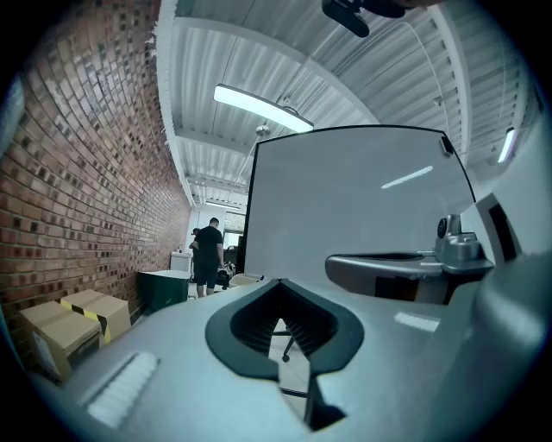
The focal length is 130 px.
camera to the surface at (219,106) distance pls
Around 1437 millimeters
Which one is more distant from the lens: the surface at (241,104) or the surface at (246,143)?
The surface at (246,143)
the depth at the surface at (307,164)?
Around 579 millimeters
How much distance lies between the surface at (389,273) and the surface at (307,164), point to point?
Around 595 millimeters
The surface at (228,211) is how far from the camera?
Around 4173 millimeters
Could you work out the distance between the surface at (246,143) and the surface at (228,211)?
Around 2508 millimeters
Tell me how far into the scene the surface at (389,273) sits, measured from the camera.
Around 66 millimeters
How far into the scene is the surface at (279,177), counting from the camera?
Around 613 millimeters
